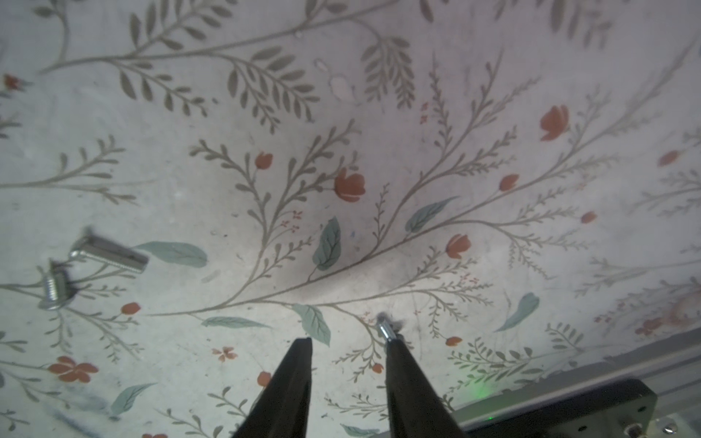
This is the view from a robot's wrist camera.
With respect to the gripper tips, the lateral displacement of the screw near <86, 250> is 9.6cm left.
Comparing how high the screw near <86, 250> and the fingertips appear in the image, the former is higher.
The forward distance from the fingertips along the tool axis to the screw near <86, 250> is 1.1cm.
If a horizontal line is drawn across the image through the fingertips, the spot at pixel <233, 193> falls above it.
